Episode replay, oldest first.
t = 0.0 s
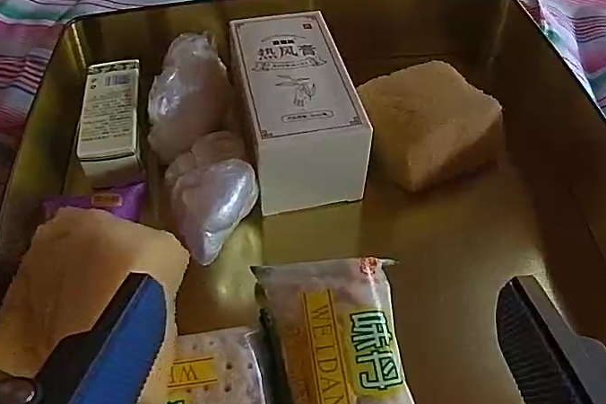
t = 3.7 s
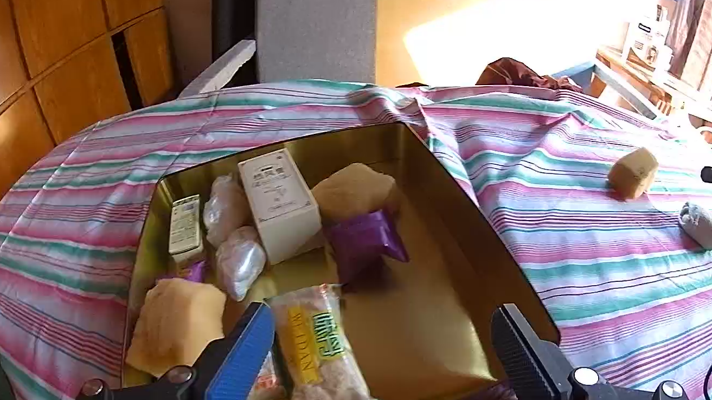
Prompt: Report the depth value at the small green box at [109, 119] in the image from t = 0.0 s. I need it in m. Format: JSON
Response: {"value_m": 0.264}

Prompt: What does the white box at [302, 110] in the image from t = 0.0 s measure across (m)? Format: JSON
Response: {"value_m": 0.051}

